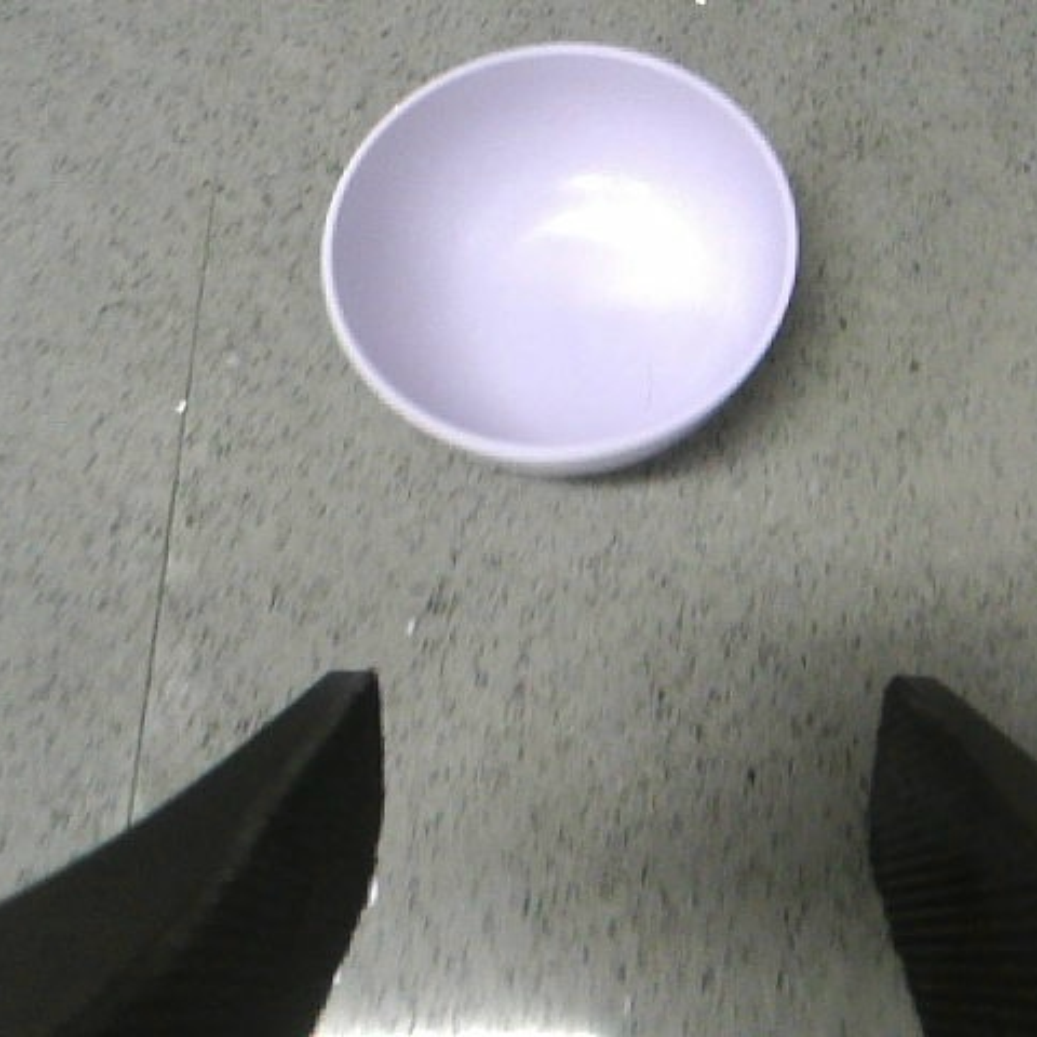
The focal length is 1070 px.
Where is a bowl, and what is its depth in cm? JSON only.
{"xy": [558, 249], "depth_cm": 35.0}
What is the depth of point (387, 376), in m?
0.293
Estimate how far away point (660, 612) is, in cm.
32.0
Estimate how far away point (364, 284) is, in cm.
31.0
